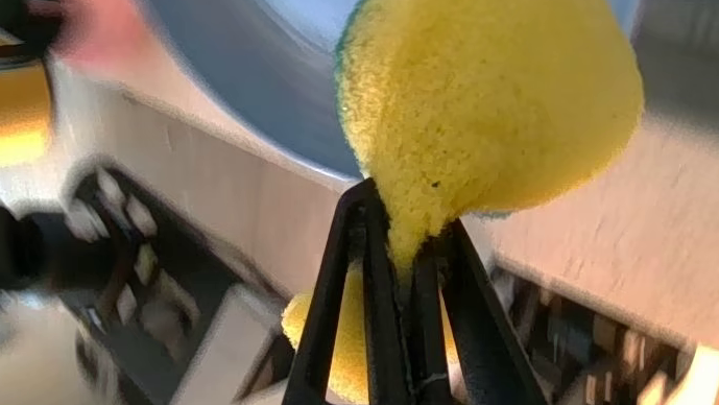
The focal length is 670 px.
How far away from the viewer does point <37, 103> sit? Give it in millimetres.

2203 mm.

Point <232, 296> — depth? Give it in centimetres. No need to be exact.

56 cm.

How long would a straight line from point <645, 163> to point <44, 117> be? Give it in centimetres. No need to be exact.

226 cm.

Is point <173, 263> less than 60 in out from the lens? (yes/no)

Yes.

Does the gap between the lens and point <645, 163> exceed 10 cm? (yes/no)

Yes.

